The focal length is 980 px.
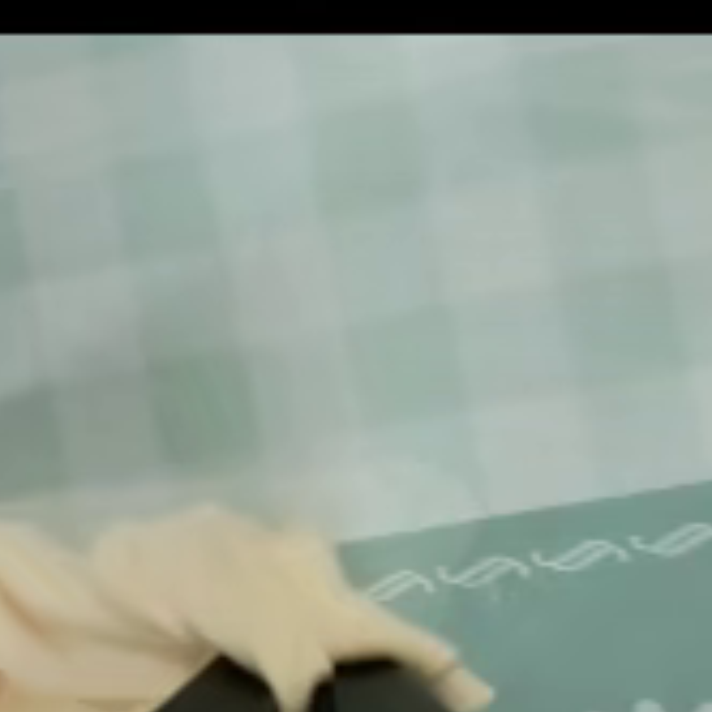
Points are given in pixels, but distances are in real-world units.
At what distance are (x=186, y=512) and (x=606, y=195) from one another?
204mm

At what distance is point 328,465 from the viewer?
38.6cm

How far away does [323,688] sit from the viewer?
0.532 feet

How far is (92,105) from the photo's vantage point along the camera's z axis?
40.4cm

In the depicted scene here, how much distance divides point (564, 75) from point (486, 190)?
0.052 meters

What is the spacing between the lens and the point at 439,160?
39.4 cm

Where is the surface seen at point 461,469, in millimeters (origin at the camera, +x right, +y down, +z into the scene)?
(41, 44, 383)

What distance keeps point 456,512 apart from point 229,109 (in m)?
0.184

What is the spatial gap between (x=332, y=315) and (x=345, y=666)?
240 millimetres

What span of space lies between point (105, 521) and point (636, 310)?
0.224 meters

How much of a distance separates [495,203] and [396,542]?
137mm

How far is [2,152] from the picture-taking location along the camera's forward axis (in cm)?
40.4

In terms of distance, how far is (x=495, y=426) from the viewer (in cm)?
38.4

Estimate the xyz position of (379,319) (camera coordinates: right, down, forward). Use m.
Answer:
(0.009, -0.014, 0.390)

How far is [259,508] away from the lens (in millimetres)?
387

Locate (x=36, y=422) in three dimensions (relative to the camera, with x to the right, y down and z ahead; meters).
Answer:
(-0.131, 0.027, 0.395)

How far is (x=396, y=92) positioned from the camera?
1.305 ft

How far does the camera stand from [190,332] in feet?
1.294
